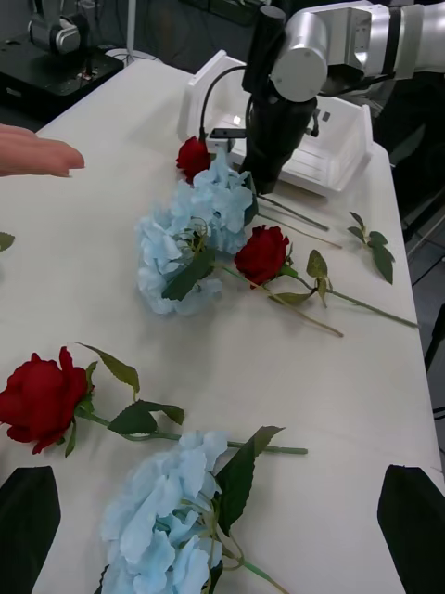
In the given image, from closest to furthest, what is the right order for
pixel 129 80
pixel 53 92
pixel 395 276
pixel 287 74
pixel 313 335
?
pixel 287 74
pixel 313 335
pixel 395 276
pixel 129 80
pixel 53 92

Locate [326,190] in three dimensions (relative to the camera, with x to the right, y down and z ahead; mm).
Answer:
(204, -205, 698)

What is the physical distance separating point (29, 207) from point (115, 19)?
3463 mm

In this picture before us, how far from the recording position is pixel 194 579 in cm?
24.6

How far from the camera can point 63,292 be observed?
0.454 m

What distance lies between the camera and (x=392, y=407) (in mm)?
465

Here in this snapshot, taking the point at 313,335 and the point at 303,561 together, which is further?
the point at 313,335

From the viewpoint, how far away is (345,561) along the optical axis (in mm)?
343

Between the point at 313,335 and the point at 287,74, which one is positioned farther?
the point at 313,335

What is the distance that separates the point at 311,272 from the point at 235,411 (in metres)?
0.227

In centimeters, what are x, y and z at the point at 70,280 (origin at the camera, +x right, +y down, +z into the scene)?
(-19.3, -2.1, 46.8)

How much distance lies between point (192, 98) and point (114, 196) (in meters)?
0.250

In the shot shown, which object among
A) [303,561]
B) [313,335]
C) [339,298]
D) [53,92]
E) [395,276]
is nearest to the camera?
[303,561]

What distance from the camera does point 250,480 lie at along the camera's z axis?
0.967 feet

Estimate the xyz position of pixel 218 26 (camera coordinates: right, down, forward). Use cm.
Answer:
(-2.4, -292.3, 387.8)

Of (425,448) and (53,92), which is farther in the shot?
(53,92)

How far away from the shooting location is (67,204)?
0.552m

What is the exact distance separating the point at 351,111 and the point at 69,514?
2.990ft

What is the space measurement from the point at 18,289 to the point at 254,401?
0.316 meters

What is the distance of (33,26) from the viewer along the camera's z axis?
1916 millimetres

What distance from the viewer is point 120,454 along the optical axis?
1.162 ft

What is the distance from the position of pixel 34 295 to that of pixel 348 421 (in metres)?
0.410

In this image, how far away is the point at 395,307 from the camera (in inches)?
23.11
